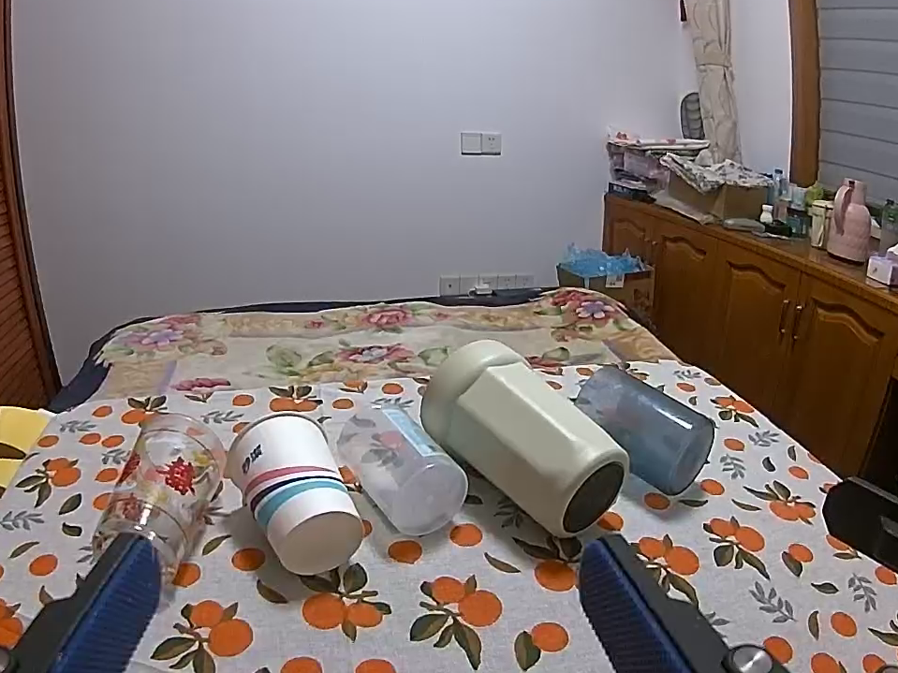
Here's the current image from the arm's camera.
[request] Does the large cream tumbler measure over 10 centimetres across? Write 1 for yes and 0 for no.
[reply] 0
[request] Which way in the image, up or down, should the robot move the wooden cabinet at 797,322 to put it at the blue translucent cup?
[reply] down
[request] In the picture, would the large cream tumbler be moved right or left to get to the wooden cabinet at 797,322?
[reply] right
[request] Suppose the wooden cabinet at 797,322 doesn't move. Would the large cream tumbler have to travel farther from the camera or closer to the camera to reach it?
[reply] farther
[request] The blue translucent cup stays put; if you carried the wooden cabinet at 797,322 there, would you move it right or left across the image?
[reply] left
[request] in the photo, does the large cream tumbler have to go down or up to get to the wooden cabinet at 797,322?
[reply] up
[request] If the gripper picked up the wooden cabinet at 797,322, would it bring it closer to the camera or farther from the camera to place it at the blue translucent cup?
[reply] closer
